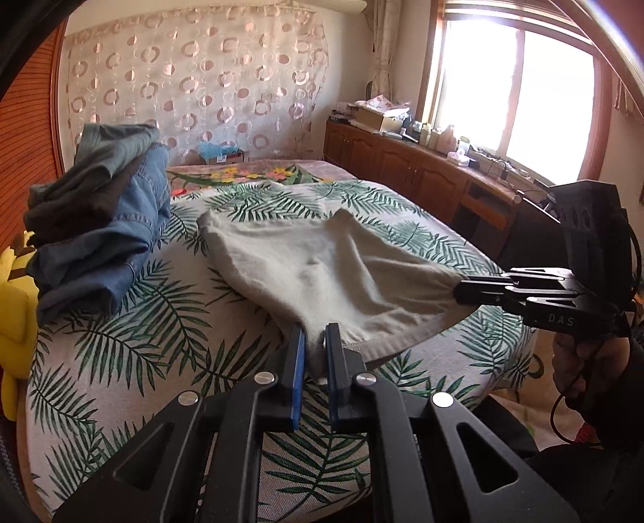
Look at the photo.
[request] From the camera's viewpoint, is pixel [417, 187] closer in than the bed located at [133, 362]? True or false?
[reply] false
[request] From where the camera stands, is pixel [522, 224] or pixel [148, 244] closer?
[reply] pixel [148, 244]
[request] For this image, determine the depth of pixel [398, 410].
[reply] 2.4 inches
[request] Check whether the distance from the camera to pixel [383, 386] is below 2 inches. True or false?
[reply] false
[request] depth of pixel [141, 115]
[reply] 49.5 inches
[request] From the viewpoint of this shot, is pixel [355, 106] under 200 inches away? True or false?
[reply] true
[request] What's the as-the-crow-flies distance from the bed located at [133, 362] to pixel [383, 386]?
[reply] 8.3 inches
